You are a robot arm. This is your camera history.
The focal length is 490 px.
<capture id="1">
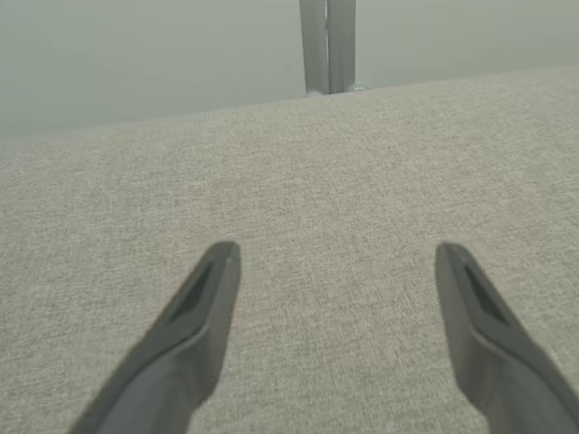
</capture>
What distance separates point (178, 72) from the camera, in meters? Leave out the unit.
0.63
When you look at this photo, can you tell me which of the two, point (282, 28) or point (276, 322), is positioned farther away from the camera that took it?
point (282, 28)
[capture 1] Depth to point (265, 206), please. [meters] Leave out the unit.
0.25
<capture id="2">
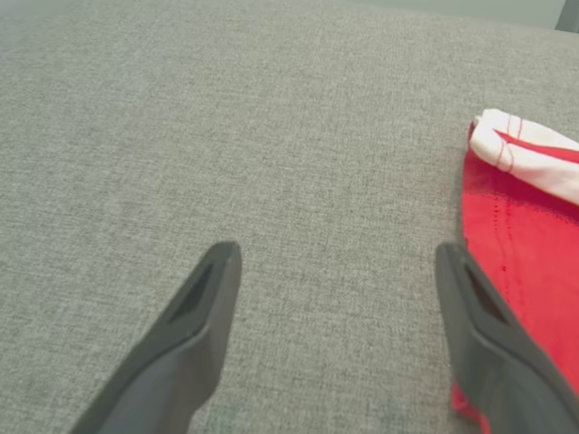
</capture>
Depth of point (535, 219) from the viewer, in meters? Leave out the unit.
0.18
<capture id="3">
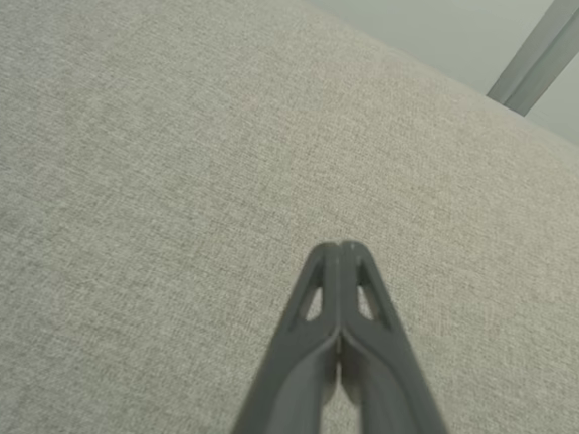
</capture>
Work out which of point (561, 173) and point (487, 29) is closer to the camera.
point (561, 173)
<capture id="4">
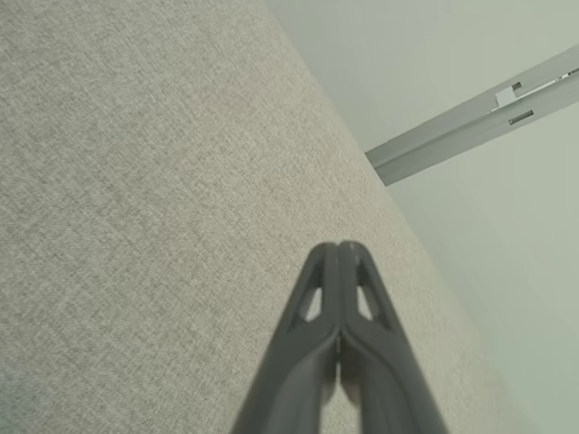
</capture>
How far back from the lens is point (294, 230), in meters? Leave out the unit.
0.28
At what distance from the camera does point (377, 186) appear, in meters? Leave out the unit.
0.44
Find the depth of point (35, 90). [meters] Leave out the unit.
0.18
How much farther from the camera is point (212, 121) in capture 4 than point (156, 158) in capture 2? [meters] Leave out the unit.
0.04
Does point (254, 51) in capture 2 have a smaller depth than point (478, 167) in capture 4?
Yep
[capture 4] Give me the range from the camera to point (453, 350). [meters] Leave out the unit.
0.42
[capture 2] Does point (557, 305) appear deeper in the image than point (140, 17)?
Nope
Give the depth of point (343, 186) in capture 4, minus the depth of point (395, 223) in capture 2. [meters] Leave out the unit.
0.17
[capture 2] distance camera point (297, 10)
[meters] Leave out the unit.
0.34
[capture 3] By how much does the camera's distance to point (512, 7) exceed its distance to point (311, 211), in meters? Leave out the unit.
0.42
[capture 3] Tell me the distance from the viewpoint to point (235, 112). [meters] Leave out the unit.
0.26
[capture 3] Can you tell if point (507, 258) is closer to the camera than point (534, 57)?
Yep
